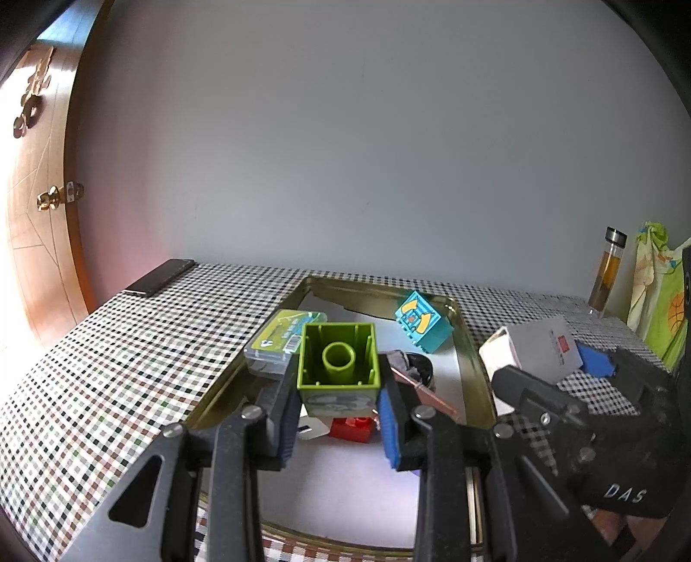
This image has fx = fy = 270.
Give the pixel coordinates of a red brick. (x=352, y=428)
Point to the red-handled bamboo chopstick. red-handled bamboo chopstick not found
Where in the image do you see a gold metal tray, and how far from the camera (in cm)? (x=473, y=368), 21.5 centimeters
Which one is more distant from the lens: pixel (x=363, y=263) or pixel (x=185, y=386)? pixel (x=363, y=263)
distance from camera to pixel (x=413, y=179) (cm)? 42.8 centimeters
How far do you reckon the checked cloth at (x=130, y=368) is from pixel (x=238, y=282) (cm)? 24.1 centimeters
